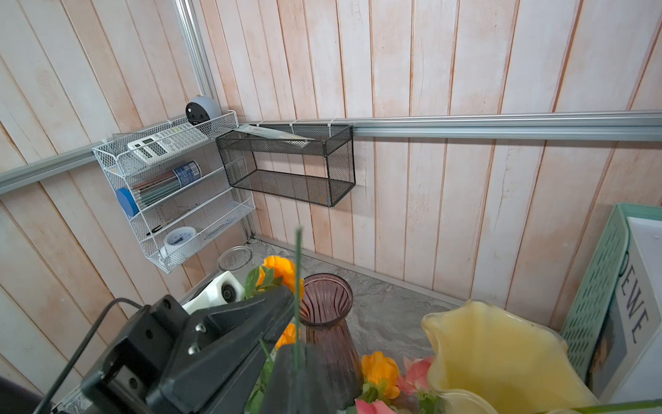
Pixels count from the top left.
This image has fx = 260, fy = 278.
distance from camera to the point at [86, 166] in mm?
516
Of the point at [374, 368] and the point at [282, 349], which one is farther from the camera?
point at [374, 368]
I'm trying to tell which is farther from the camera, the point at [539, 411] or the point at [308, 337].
point at [308, 337]
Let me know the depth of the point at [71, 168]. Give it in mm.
491
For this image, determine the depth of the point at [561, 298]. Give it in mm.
566
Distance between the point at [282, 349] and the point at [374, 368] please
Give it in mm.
463
